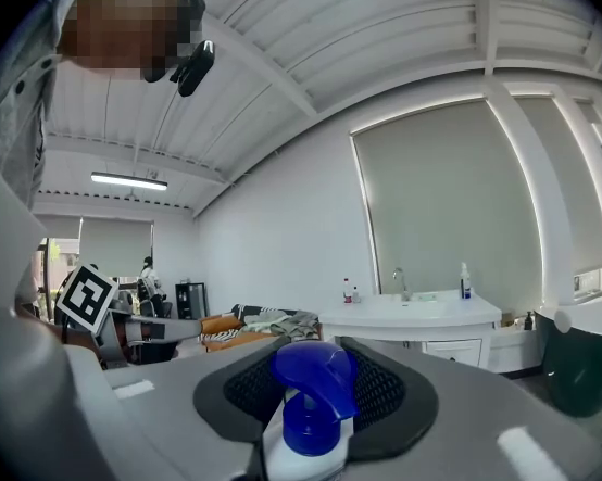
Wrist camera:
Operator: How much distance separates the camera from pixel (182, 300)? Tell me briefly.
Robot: In camera coordinates, pixel (182, 300) has a depth of 111.7 inches.
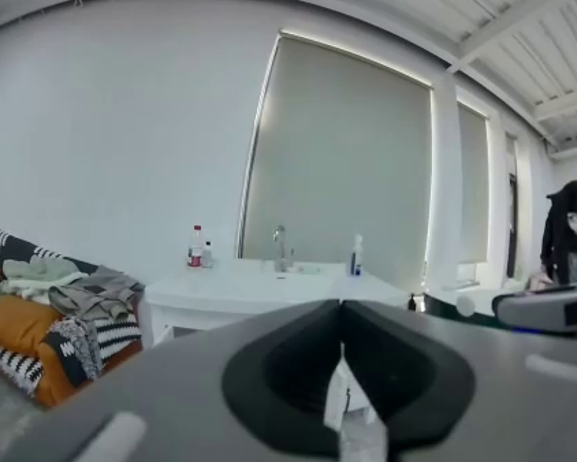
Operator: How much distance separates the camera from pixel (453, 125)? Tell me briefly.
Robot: In camera coordinates, pixel (453, 125) has a depth of 52.4 inches.
